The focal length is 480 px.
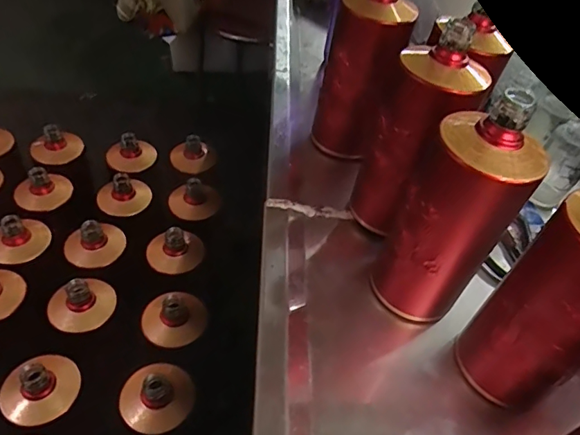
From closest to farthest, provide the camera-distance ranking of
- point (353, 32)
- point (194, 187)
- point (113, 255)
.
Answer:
point (353, 32) → point (113, 255) → point (194, 187)

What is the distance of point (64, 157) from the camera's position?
78.7cm

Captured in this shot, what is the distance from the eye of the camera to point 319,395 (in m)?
0.380

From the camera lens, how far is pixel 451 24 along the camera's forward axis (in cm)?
40.4

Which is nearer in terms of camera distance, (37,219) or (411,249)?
(411,249)

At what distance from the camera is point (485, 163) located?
0.340 metres

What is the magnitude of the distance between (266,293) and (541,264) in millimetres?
222

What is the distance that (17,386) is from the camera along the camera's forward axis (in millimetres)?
524

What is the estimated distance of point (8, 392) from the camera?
0.524m

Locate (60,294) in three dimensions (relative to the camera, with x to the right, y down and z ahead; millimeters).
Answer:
(-285, 96, 598)

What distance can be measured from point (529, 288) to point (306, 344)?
18.0 cm

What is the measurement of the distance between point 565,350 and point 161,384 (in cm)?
37.9

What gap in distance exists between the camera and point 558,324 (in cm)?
32.8

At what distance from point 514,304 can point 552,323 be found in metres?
0.029

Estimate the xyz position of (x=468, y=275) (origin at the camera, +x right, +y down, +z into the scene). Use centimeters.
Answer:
(15.3, 5.0, 41.3)

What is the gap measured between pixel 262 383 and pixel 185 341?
9.60 inches

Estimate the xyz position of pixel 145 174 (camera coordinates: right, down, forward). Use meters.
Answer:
(-0.233, -0.069, 0.780)

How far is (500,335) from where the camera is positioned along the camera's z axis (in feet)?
1.220

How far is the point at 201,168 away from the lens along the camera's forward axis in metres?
0.801

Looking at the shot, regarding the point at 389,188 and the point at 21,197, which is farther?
the point at 21,197

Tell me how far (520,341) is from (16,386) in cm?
50.9

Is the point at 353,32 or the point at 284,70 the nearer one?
the point at 353,32

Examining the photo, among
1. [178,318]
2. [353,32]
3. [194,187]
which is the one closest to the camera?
[353,32]
